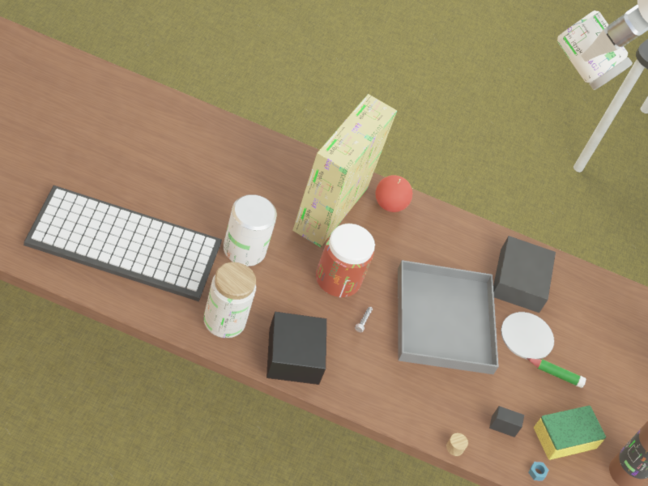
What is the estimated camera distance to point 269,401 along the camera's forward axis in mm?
2637

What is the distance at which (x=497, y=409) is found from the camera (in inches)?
73.01

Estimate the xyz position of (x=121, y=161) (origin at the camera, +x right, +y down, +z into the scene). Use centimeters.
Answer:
(-35.7, -14.4, 203.9)

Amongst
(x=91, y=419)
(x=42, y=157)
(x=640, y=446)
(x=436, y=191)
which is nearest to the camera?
(x=640, y=446)

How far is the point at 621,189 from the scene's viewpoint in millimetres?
3289

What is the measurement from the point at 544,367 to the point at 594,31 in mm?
566

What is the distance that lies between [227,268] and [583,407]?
0.626m

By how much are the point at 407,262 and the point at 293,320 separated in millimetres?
266

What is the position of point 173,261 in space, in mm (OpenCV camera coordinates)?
(-249, 30, 1914)

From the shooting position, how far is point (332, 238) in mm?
1892

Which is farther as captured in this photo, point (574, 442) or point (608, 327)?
point (608, 327)

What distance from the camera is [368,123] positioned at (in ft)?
6.322

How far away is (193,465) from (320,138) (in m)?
1.046

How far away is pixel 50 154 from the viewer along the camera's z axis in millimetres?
2014

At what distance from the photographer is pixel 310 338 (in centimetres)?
183.7

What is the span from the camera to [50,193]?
1946mm

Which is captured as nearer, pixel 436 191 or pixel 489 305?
pixel 489 305

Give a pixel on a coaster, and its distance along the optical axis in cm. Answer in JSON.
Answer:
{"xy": [527, 335], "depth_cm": 199.4}

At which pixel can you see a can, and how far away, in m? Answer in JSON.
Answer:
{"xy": [249, 229], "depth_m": 1.875}
